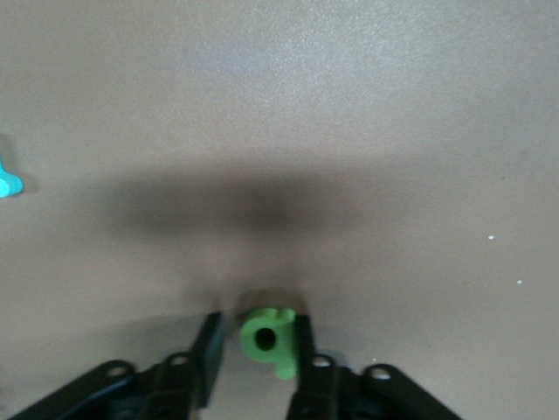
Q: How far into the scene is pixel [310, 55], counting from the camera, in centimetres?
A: I'd say 12.8 centimetres.
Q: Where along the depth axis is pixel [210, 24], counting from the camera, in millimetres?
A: Looks like 127 millimetres.
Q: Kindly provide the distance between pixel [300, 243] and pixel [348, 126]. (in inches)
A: 2.1 inches or so.
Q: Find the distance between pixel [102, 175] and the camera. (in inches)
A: Looks like 5.6 inches.
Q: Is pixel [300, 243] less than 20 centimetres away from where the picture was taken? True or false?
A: true
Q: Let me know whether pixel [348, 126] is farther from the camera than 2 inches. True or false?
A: true
